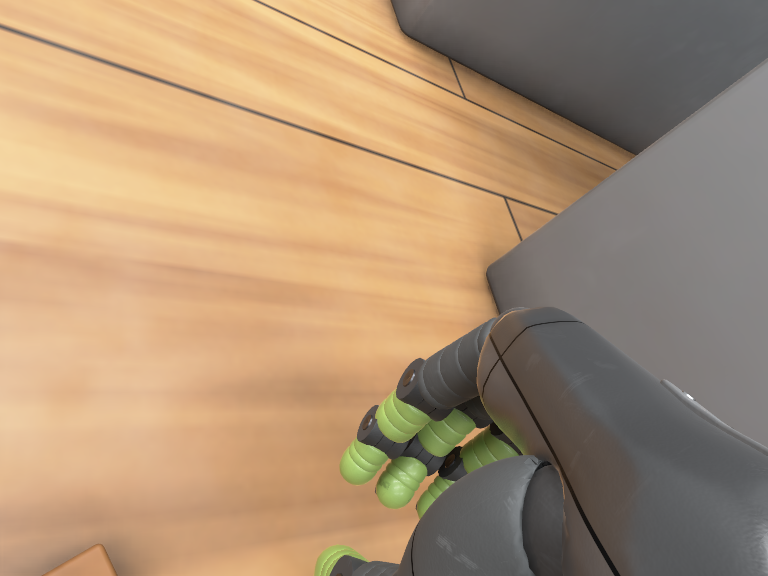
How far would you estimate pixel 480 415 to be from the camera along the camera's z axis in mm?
181

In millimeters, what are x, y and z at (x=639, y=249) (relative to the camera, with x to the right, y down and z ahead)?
(150, -23, 311)

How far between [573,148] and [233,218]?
1.692 ft

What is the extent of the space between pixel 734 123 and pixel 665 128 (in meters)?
0.557

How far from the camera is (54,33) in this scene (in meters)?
0.287

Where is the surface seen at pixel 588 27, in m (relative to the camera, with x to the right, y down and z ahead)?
(0.225, -0.286, 0.583)

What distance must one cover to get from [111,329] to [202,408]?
5.1cm

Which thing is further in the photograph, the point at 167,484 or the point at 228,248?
the point at 228,248

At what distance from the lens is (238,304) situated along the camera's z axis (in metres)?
0.268

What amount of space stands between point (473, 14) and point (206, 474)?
1.657 ft

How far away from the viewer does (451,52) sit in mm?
574

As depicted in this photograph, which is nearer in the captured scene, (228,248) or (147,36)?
(228,248)

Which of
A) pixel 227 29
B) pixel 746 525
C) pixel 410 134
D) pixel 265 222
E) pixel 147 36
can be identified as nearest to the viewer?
pixel 746 525

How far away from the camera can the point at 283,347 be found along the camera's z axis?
0.271m

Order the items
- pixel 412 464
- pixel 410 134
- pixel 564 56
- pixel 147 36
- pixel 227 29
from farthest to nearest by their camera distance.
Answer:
1. pixel 564 56
2. pixel 410 134
3. pixel 227 29
4. pixel 147 36
5. pixel 412 464

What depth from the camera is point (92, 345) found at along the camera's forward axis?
0.218m

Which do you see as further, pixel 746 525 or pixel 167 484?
pixel 167 484

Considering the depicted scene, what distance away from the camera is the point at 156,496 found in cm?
20.3

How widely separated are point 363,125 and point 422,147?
6.1 centimetres

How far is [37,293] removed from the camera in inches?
8.48

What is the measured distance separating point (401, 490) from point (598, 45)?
23.44 inches

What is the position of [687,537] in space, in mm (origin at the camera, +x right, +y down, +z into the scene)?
(39, 32, 68)

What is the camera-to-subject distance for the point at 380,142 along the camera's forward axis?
0.419m
